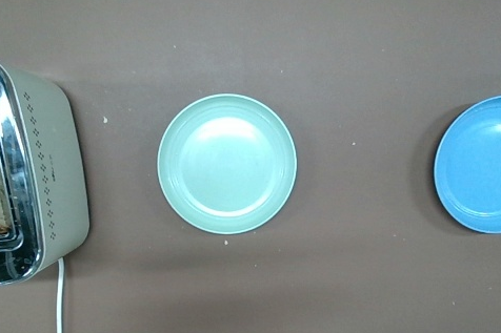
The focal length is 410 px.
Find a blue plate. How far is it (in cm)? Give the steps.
Pixel: (497, 161)
Endpoints: (496, 97), (496, 232)
Apparent size = 232 - 97 = 135 px
Physical size: about 19.7 cm
Distance from the camera = focal length * physical size / apparent size = 410 * 19.7 / 135 = 59.8 cm
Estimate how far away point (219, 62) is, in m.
0.581
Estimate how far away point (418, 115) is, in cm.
59.4
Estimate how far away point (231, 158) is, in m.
0.598
